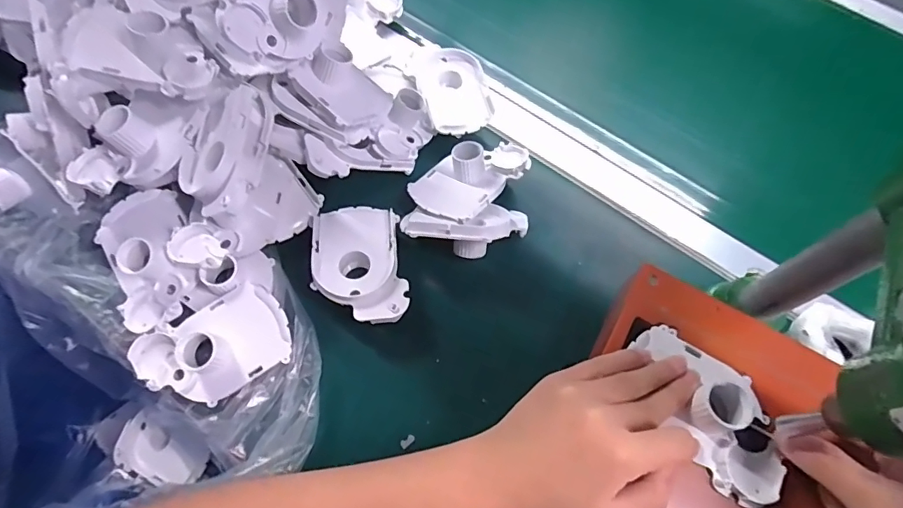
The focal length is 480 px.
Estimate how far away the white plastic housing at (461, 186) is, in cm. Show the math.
Edge pixels: (428, 212), (513, 143)
Physical span ≈ 9.5 cm
Apparent span = √((513 − 428)² + (212 − 143)²) = 109 px
Distance from the camera = focal length × physical span ÷ apparent span = 480 × 9.5 ÷ 109 = 41.8 cm
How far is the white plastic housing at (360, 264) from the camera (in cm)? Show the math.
Edge pixels: (361, 206), (361, 322)
Physical span ≈ 9.1 cm
Apparent span = 322 − 206 = 116 px
Distance from the camera = focal length × physical span ÷ apparent span = 480 × 9.1 ÷ 116 = 37.7 cm
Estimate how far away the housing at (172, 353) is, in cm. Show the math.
Edge pixels: (146, 385), (286, 315)
Physical span ≈ 11.0 cm
Apparent span = √((286 − 146)² + (385 − 315)²) = 157 px
Distance from the camera = focal length × physical span ÷ apparent span = 480 × 11.0 ÷ 157 = 33.6 cm
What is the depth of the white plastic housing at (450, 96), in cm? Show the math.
Edge pixels: (432, 46), (472, 132)
Physical span ≈ 9.1 cm
Apparent span = √((472 − 432)² + (132 − 46)²) = 95 px
Distance from the camera = focal length × physical span ÷ apparent span = 480 × 9.1 ÷ 95 = 46.0 cm
